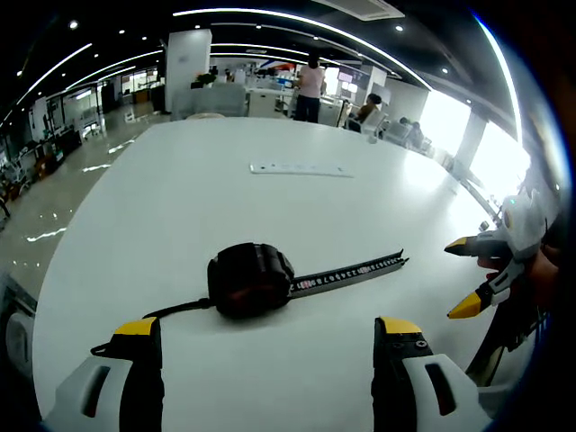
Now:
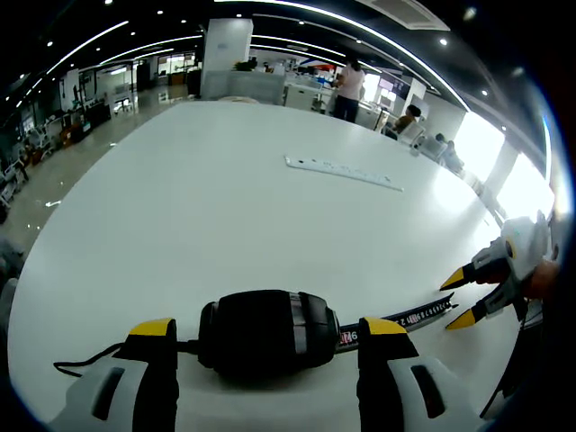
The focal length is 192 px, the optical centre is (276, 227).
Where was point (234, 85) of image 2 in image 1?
[198, 99]
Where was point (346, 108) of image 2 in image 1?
[307, 106]
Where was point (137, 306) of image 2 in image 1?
[160, 286]
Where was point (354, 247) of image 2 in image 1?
[310, 224]
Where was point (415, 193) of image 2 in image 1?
[369, 177]
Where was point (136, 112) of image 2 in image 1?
[105, 136]
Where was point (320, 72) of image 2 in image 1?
[281, 72]
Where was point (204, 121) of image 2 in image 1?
[179, 141]
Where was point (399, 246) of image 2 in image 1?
[350, 220]
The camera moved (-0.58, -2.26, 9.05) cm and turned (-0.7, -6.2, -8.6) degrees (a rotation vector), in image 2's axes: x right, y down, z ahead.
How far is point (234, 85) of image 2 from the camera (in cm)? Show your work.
In image 1: (198, 99)
Lens distortion: too large to triangulate
Depth by eye ≈ 78.1 cm
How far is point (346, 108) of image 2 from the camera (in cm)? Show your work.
In image 1: (307, 106)
Lens distortion: too large to triangulate
Depth by eye ≈ 227.5 cm
